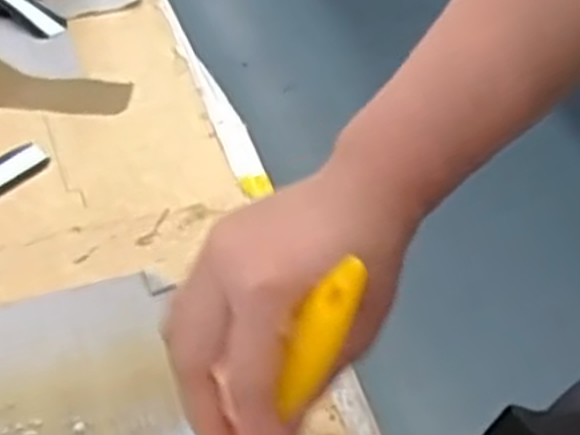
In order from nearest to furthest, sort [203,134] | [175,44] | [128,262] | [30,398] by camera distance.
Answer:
1. [30,398]
2. [128,262]
3. [203,134]
4. [175,44]

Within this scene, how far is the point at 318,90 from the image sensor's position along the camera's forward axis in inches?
78.06

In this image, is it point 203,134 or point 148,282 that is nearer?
point 148,282

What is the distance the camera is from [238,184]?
2.128ft

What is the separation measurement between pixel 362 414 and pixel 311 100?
148.5 cm

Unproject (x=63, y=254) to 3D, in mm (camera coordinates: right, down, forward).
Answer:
(-142, 22, 606)

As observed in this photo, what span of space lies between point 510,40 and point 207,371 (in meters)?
0.183

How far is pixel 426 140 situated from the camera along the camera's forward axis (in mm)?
391

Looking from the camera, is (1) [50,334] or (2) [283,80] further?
(2) [283,80]

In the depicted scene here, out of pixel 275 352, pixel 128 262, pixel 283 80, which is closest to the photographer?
pixel 275 352

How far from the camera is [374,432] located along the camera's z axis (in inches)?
20.29

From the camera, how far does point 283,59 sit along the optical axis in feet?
7.406

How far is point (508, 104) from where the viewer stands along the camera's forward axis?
1.284 feet

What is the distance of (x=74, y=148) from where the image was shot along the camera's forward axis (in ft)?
2.195

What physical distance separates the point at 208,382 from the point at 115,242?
0.240 meters

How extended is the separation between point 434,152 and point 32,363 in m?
0.274

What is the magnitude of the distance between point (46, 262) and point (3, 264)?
2.5 centimetres

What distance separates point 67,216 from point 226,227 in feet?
0.833

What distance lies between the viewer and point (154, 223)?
0.621 meters

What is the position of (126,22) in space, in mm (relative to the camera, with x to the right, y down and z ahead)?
(-136, -163, 786)

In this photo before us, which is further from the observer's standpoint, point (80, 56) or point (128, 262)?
point (80, 56)

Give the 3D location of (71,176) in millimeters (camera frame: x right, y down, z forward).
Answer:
(-147, -28, 647)

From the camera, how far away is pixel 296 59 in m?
2.275
